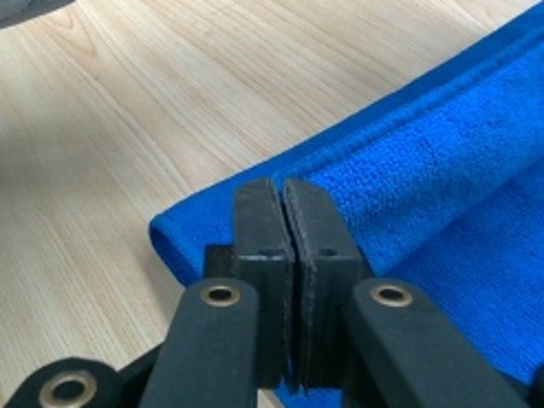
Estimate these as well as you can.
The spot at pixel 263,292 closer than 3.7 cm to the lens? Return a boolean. False
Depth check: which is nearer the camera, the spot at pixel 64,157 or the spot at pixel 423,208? spot at pixel 423,208
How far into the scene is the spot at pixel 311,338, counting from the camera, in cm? 7.8
